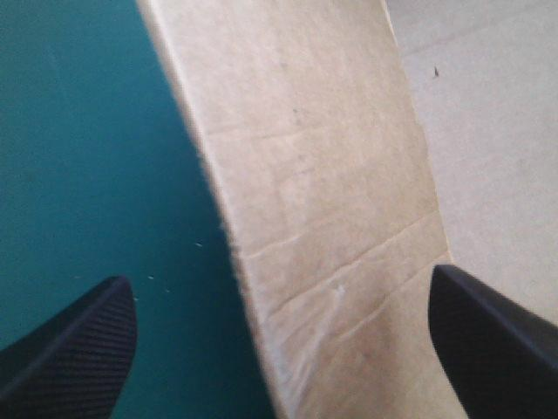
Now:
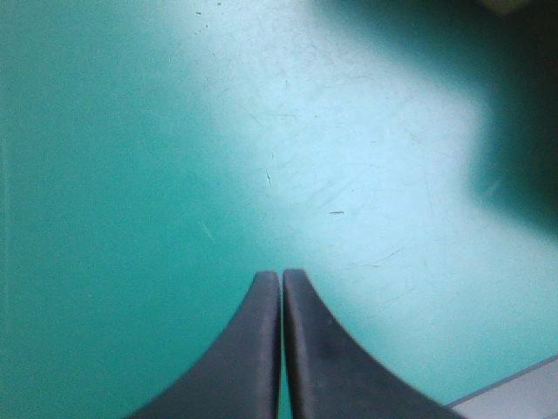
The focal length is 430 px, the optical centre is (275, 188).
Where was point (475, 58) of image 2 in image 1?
out of view
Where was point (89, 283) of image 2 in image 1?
out of view
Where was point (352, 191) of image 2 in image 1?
out of view
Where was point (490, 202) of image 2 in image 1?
out of view
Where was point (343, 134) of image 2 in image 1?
out of view
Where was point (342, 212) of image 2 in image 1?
out of view
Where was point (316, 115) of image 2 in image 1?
out of view
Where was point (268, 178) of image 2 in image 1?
out of view
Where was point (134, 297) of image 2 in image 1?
out of view
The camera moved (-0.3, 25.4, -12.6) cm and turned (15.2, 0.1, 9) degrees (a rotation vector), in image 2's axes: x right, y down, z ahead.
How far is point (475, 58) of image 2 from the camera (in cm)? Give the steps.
Match in image 1: out of view, so can't triangulate
Depth: about 28.5 cm
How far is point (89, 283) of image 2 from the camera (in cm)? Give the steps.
Match in image 1: out of view, so can't triangulate
Depth: about 28.2 cm
